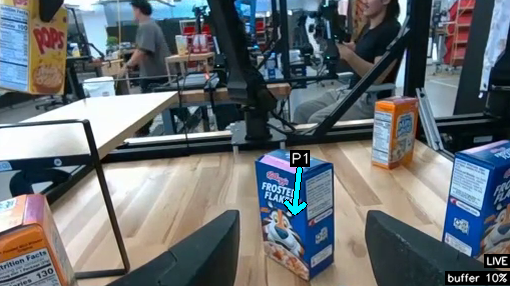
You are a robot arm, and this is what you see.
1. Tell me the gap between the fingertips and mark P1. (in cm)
21.1
